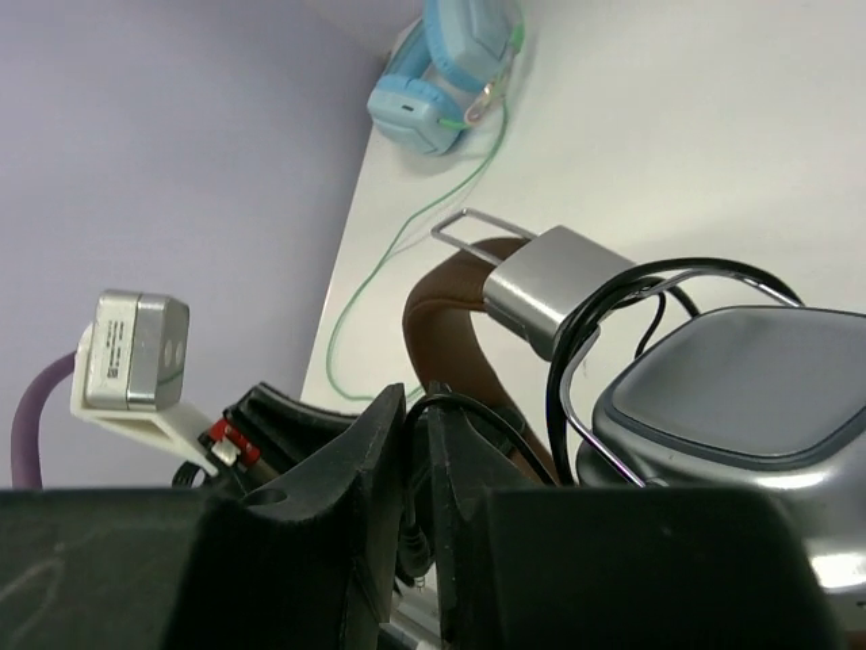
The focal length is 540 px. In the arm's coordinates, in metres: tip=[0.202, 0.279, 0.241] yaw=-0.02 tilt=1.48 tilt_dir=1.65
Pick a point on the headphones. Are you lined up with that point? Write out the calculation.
Headphones: pixel (464, 44)
Spot straight below the gripper: (757, 510)
Error right in the image ≈ -0.085 m
Error up in the image ≈ 0.423 m
Image right, in the arm's axes = (cos(yaw), sin(yaw)) = (cos(-0.02), sin(-0.02)) = (1.000, -0.020)
Image up, in the arm's axes = (-sin(yaw), cos(yaw)) = (0.020, 1.000)
Move = error right × image right + error up × image up = -0.085 × (1.000, -0.020) + 0.423 × (0.020, 1.000) = (-0.077, 0.425) m
New position = tip + move = (0.202, 0.279) + (-0.077, 0.425) = (0.125, 0.704) m
Length of the move = √((-0.077)² + 0.425²) = 0.432 m
Lined up (within 0.02 m)? 0.432 ≥ 0.02, so no
